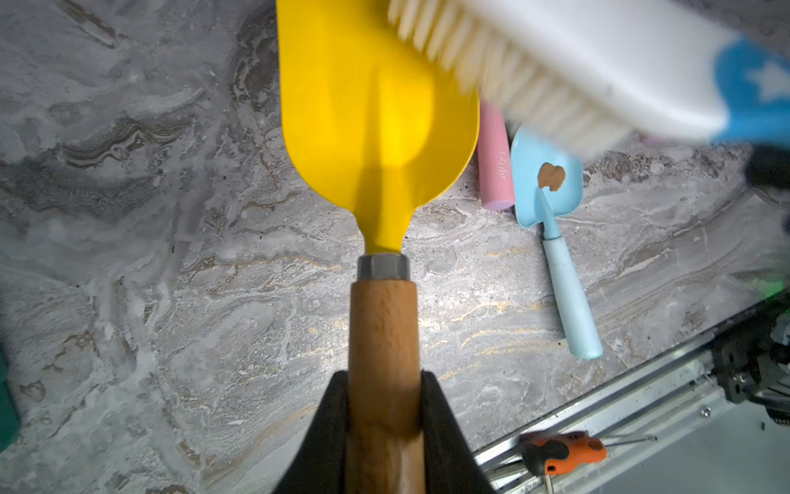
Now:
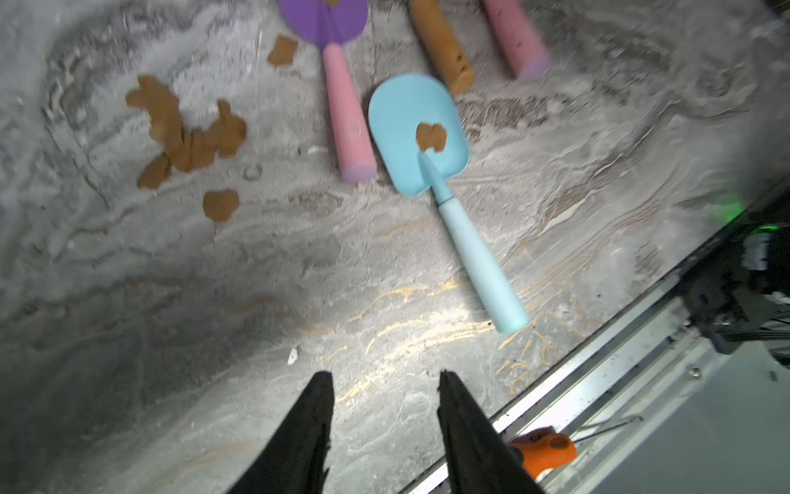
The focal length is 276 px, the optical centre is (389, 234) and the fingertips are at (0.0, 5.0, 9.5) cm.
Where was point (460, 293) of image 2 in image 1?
[542, 315]
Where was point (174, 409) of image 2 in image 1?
[310, 364]
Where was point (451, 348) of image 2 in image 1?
[525, 357]
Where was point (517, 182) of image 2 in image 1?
[609, 229]
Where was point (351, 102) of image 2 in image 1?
[503, 140]
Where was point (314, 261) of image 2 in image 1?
[434, 266]
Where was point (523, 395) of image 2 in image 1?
[571, 404]
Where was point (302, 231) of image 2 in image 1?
[429, 238]
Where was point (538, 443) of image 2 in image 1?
[576, 441]
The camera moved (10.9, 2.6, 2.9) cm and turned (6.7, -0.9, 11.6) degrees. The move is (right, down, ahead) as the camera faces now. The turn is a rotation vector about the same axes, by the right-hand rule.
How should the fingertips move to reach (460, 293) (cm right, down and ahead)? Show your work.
In image 1: (542, 315)
Lens distortion: small
With the camera's turn undone = (542, 315) rotated by (-6.7, 0.9, -11.6) degrees = (570, 317)
Disparity in x = 570 - 460 = 110 px
Pixels from centre = 570 - 389 = 181 px
Depth = (focal length × move right - pixels from centre × move ahead) / disparity = (276 × 10.9 - 181 × 2.9) / 110 = (3008.4 - 524.9) / 110 = 2483.5 / 110 = 22.6 cm
Right of the camera ≈ 5.8 cm
Down from the camera ≈ 4.5 cm
From the fingertips = (right, down, depth) - fingertips = (5.8, 4.5, 22.6) - (0.0, 5.0, 9.5) = (5.8, -0.5, 13.1) cm
Would the fingertips close on that exact spot? no
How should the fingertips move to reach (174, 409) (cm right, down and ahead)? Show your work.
In image 1: (310, 364)
Lens distortion: small
With the camera's turn undone = (310, 364) rotated by (-6.7, 0.9, -11.6) degrees = (342, 419)
Disparity in x = 342 - 174 = 168 px
Pixels from centre = 342 - 389 = -47 px
Depth = (focal length × move right - pixels from centre × move ahead) / disparity = (276 × 10.9 - (-47) × 2.9) / 168 = (3008.4 - (-136.3)) / 168 = 3144.7 / 168 = 18.7 cm
Right of the camera ≈ -14.5 cm
Down from the camera ≈ 11.1 cm
From the fingertips = (right, down, depth) - fingertips = (-14.5, 11.1, 18.7) - (0.0, 5.0, 9.5) = (-14.5, 6.1, 9.2) cm
Would the fingertips close on that exact spot? no
